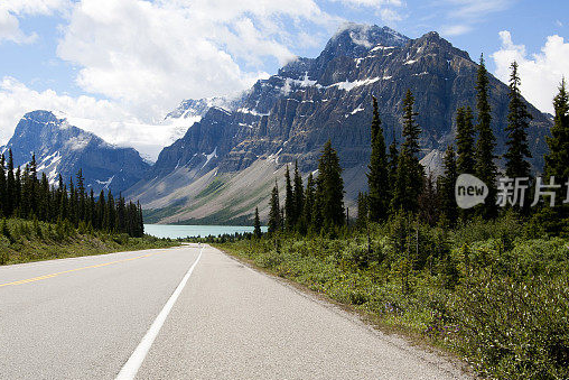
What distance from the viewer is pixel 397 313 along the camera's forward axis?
32.1 feet

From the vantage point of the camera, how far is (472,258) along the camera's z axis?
47.4ft

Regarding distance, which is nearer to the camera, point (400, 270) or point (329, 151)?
point (400, 270)

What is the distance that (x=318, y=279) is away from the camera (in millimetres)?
17183

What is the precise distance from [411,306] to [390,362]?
179 inches

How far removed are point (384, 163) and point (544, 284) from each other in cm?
5000

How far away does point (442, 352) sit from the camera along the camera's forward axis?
6433 millimetres

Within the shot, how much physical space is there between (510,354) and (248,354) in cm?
308

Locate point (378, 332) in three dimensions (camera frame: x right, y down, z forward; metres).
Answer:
(1.54, 2.37, 7.84)

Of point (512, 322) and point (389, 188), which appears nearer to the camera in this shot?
point (512, 322)

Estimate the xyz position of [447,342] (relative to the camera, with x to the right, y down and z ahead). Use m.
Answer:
(2.29, 2.16, 6.73)

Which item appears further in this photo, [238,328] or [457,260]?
[457,260]

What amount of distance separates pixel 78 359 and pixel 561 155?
37515 mm

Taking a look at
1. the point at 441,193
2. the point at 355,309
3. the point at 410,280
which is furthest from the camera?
the point at 441,193

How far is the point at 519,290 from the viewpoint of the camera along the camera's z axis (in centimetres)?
632

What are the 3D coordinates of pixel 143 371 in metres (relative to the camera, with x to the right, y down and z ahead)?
(-1.50, 1.93, 4.85)

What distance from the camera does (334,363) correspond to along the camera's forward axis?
550cm

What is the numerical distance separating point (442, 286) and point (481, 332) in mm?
7089

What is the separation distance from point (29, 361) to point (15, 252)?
29.3 meters

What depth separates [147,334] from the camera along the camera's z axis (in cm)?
679

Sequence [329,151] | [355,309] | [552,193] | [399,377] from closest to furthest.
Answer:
1. [399,377]
2. [355,309]
3. [552,193]
4. [329,151]

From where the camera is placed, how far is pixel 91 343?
19.9 feet

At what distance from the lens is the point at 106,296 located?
36.2 feet
